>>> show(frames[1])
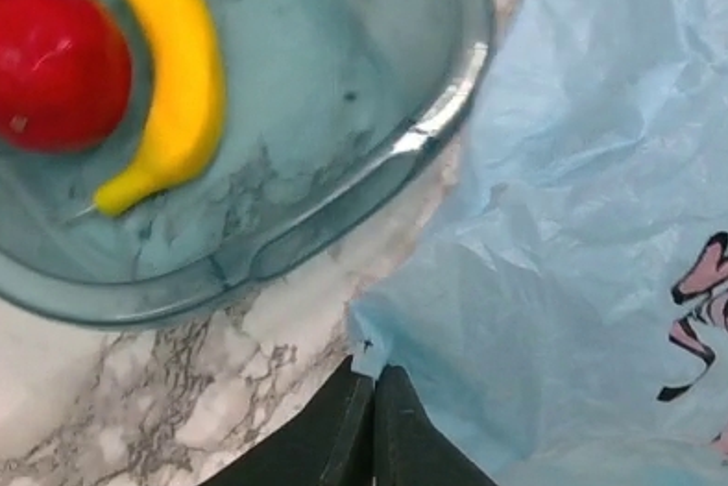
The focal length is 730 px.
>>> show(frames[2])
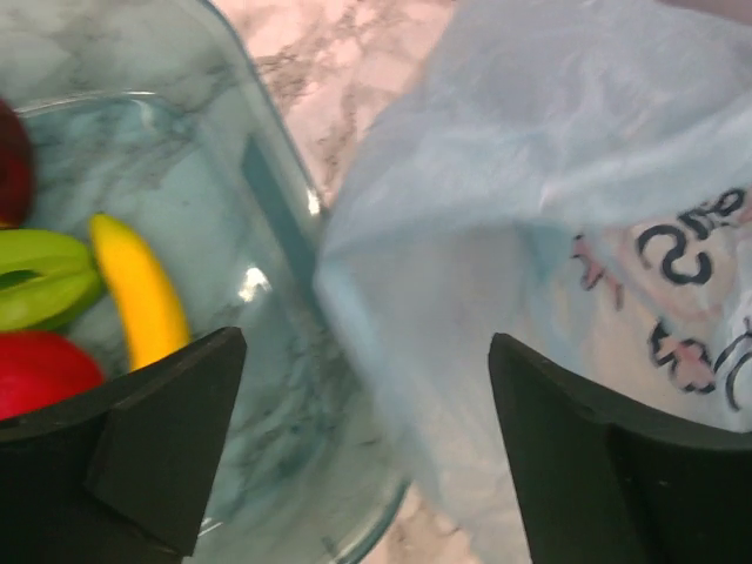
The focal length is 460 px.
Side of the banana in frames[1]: left.
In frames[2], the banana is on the left.
